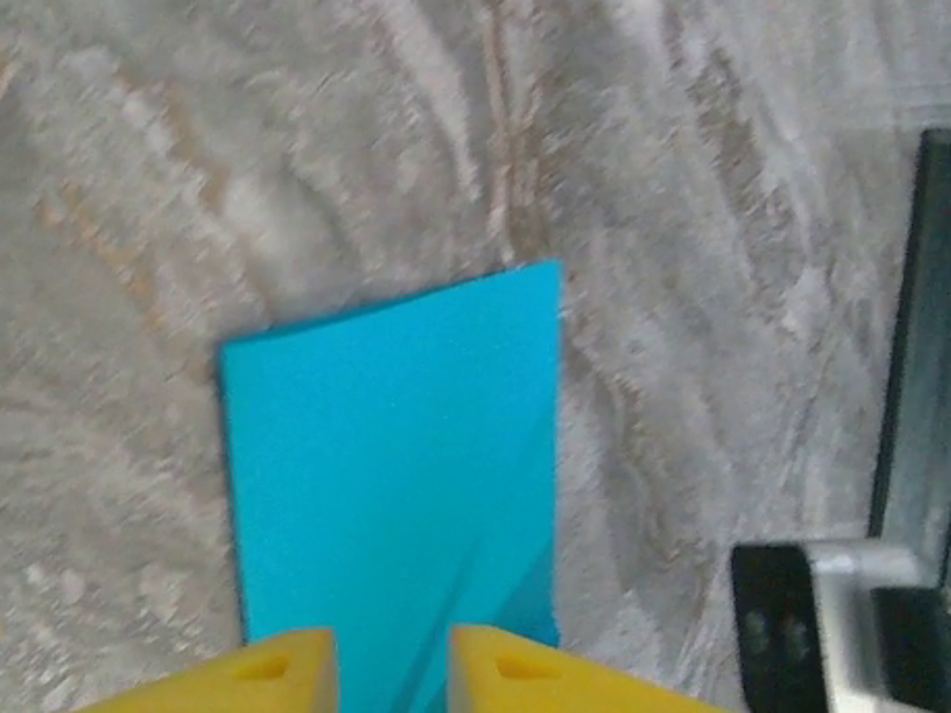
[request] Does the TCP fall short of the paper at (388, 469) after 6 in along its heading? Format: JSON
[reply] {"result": false}
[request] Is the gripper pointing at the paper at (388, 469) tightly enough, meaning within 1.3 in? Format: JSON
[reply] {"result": true}
